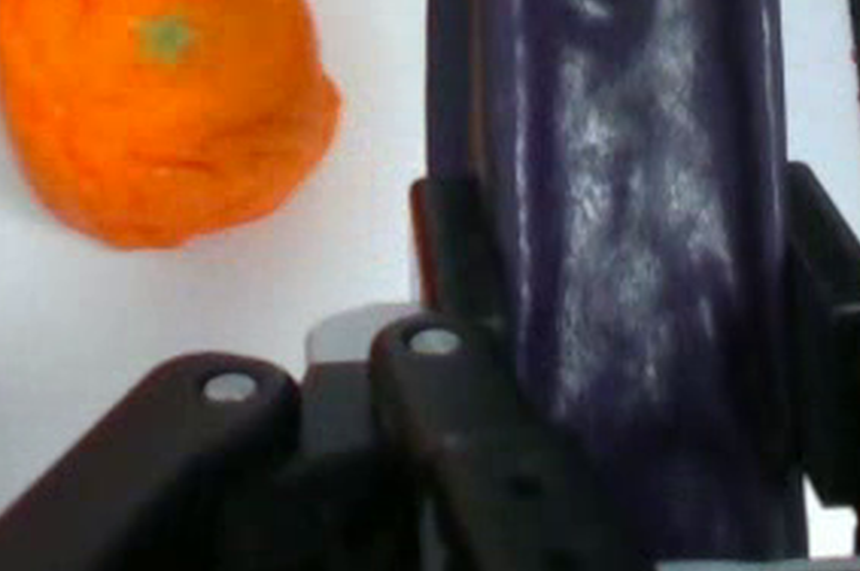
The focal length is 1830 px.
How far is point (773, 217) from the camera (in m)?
0.17
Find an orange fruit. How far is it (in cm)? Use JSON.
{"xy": [171, 101], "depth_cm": 29.0}
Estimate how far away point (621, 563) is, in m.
0.11
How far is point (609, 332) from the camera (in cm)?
16.9
